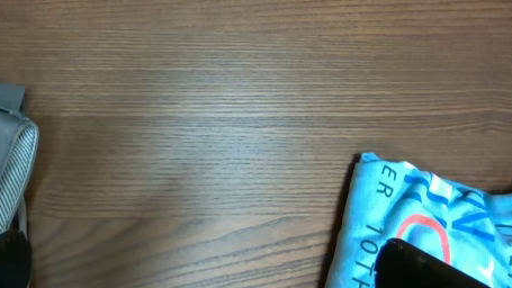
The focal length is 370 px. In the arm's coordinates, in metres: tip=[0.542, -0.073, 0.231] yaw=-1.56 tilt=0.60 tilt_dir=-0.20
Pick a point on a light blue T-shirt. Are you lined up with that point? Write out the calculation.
Light blue T-shirt: pixel (493, 234)
Where the gripper would land if lowered straight down: (166, 192)
Error right in the image ~ 0.283 m
Error up in the image ~ -0.034 m
Image right, in the arm's axes = (cos(yaw), sin(yaw)) = (cos(-1.56), sin(-1.56)) = (0.011, -1.000)
Image up, in the arm's axes = (-sin(yaw), cos(yaw)) = (1.000, 0.011)
Move = error right * image right + error up * image up = 0.283 * (0.011, -1.000) + (-0.034) * (1.000, 0.011) = (-0.031, -0.283) m
Goal = tip + move = (0.542, -0.073) + (-0.031, -0.283) = (0.511, -0.356) m
Length of the move = sqrt((-0.031)**2 + (-0.283)**2) = 0.285 m
Lined up (within 0.02 m)? 0.285 >= 0.02, so no
